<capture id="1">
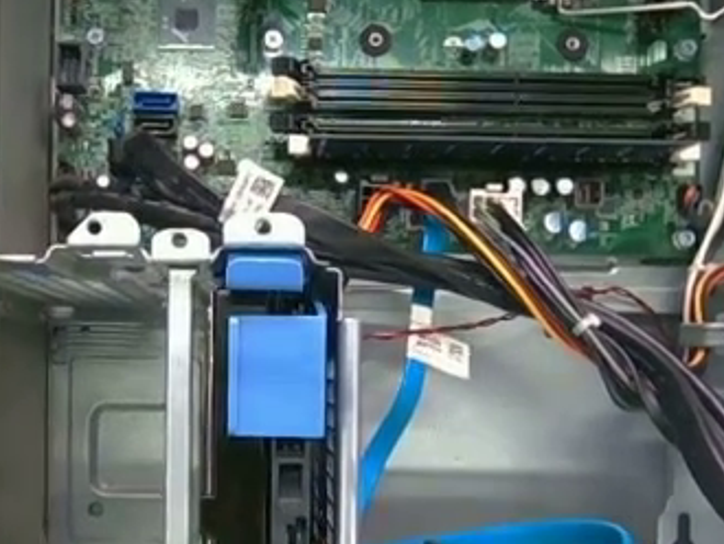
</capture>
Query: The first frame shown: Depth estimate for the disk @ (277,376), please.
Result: 18.6 cm.
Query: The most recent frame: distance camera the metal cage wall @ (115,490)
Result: 32.5 cm.
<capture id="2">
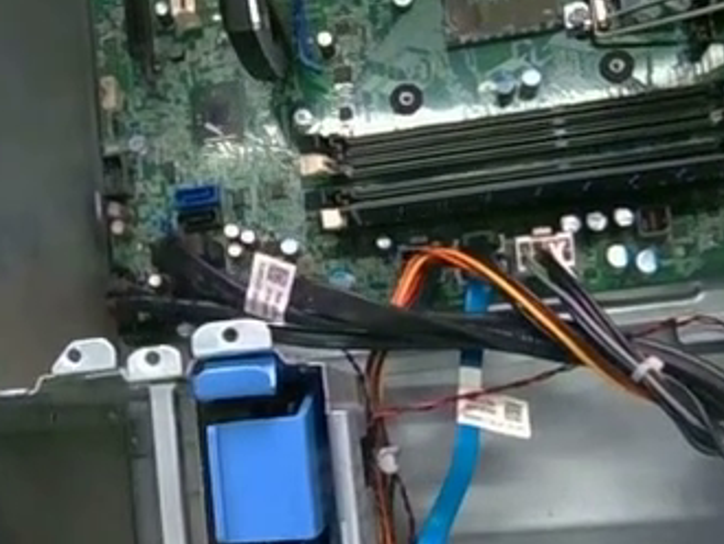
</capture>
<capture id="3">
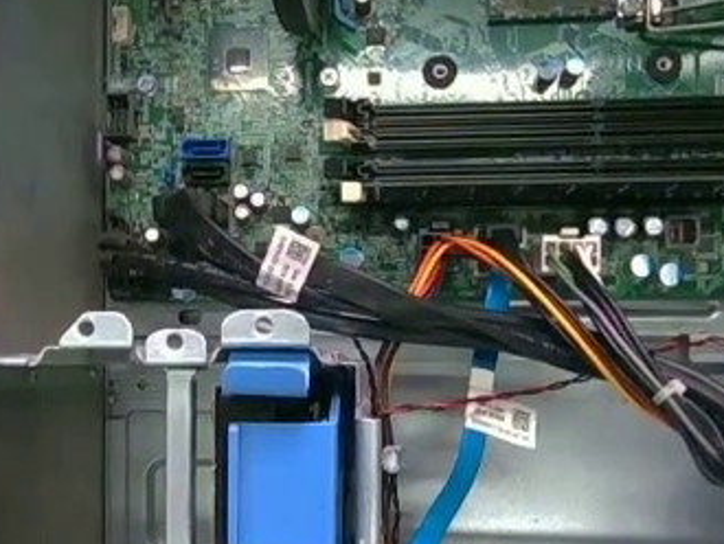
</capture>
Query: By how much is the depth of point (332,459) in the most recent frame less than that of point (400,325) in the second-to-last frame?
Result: 9.7 cm.
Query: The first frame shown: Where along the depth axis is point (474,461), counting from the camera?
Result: 35.1 cm.
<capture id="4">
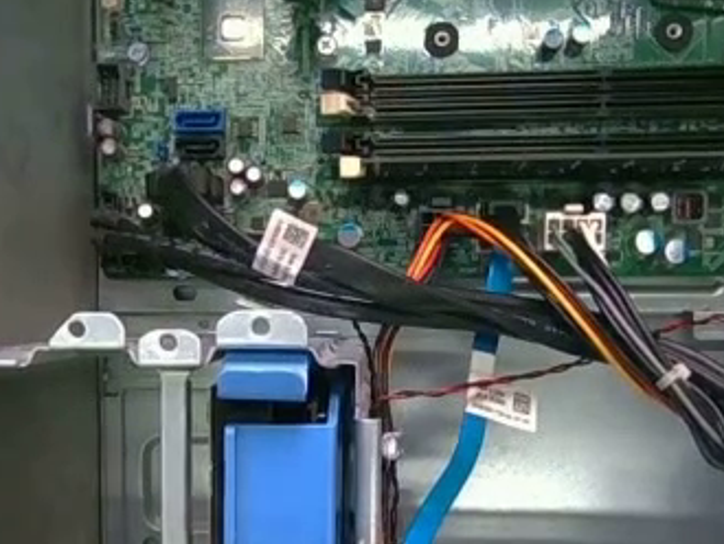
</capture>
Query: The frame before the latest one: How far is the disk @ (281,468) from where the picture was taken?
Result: 16.9 cm.
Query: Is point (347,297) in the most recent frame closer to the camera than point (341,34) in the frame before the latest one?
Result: Yes.
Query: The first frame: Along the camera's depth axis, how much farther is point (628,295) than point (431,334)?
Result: 5.7 cm.
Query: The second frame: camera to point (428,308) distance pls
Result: 32.0 cm.
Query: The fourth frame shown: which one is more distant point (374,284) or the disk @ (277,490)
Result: Point (374,284).
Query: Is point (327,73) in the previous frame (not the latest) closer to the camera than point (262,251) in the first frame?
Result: No.
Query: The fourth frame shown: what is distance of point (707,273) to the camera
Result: 30.7 cm.
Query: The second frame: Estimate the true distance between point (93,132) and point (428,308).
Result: 14.1 cm.
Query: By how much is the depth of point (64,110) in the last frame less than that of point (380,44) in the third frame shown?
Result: 4.6 cm.
